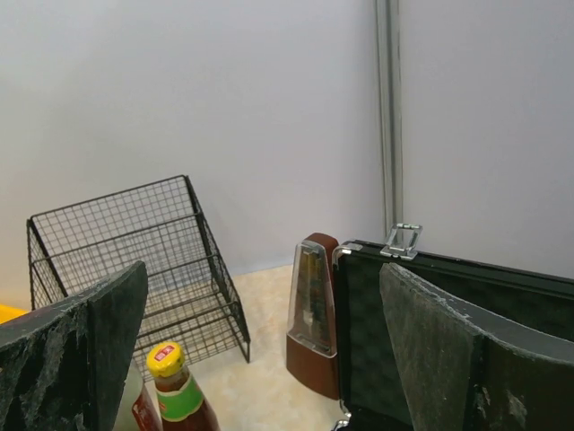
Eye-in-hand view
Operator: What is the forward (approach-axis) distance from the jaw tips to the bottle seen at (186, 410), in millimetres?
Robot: The bottle seen at (186, 410) is 12 mm ahead.
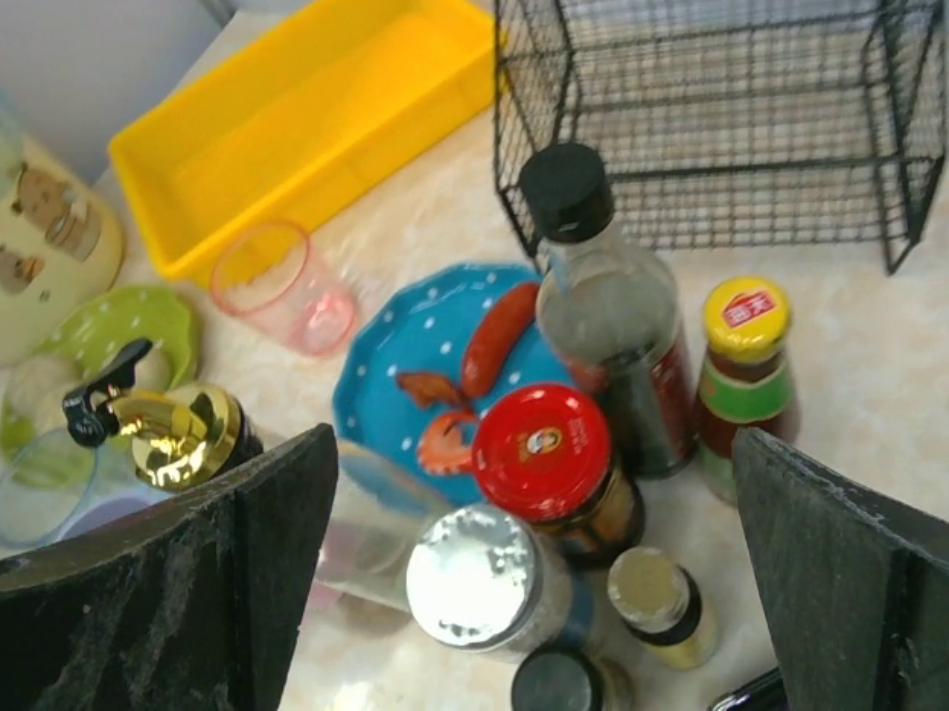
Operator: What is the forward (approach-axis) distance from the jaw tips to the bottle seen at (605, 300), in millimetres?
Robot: The bottle seen at (605, 300) is 113 mm ahead.
